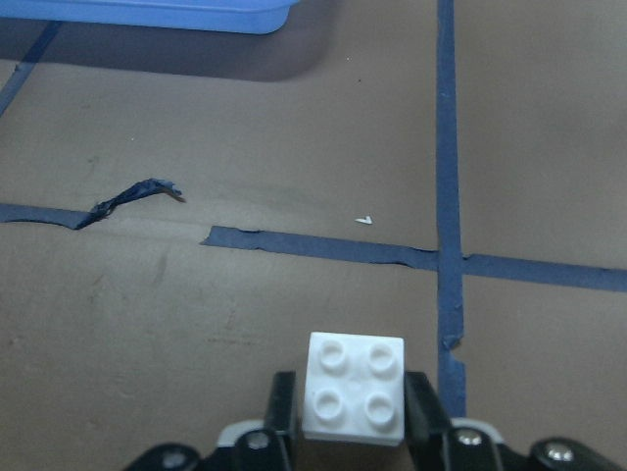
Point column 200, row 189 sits 214 mm from the camera.
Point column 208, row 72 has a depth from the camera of 257 mm.
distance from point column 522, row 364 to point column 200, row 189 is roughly 156 mm
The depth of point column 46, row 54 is 270 mm.
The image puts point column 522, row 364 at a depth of 167 mm.
